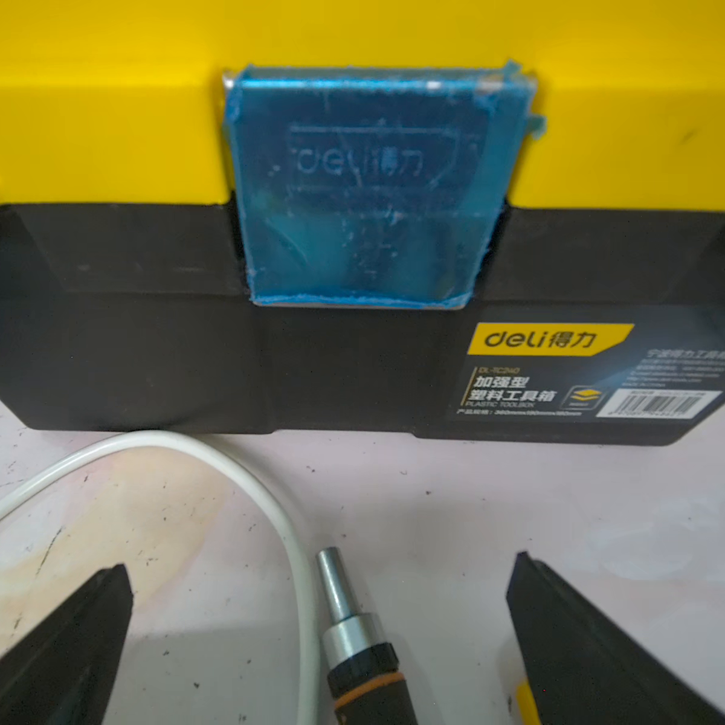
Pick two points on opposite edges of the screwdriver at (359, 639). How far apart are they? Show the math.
Actual size ≈ 2.2 cm
Edge pixels: (323, 649), (383, 633)
Size in pixels = sqrt((383 - 323)^2 + (649 - 633)^2) = 62 px
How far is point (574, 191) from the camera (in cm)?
9.6
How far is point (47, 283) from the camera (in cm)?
13.2
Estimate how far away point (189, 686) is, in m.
0.146
